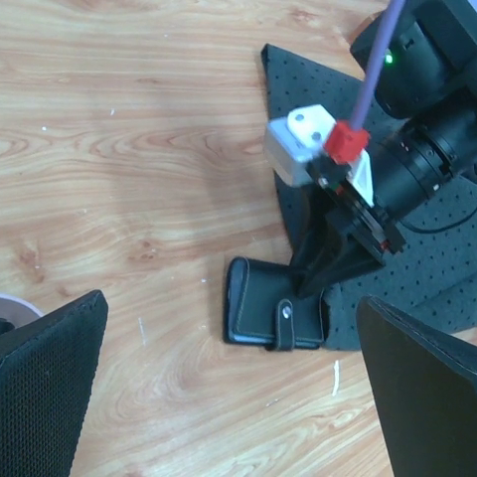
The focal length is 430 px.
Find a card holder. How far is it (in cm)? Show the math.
Position in the image: (273, 320)
Endpoints: (273, 350), (277, 264)
Span in the image = sqrt((277 - 273)^2 + (350 - 264)^2) = 86 px
Real span: about 7.5 cm
Depth = focal length * real span / span in the image = 430 * 7.5 / 86 = 37.5 cm
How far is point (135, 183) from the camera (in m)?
0.378
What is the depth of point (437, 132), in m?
0.301
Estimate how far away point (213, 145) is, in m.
0.436
